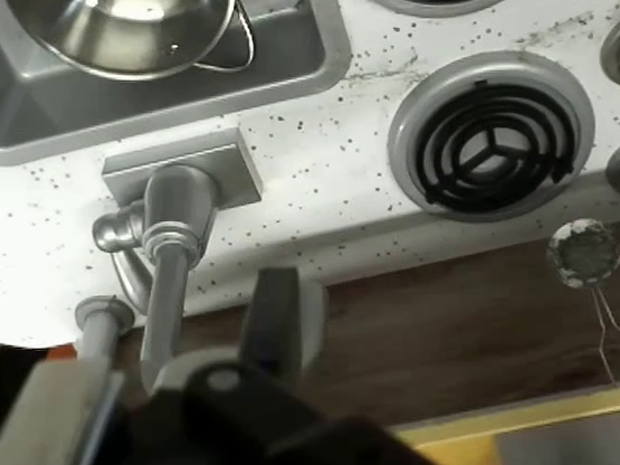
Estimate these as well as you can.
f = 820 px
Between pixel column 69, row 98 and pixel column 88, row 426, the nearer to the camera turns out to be pixel column 88, row 426.
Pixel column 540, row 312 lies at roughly 550mm from the camera.
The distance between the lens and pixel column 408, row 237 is 584mm.
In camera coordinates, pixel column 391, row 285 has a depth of 598mm.
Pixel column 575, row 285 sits 548mm from the camera.
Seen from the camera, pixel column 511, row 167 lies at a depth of 527mm.
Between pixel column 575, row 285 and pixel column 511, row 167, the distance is 96mm.
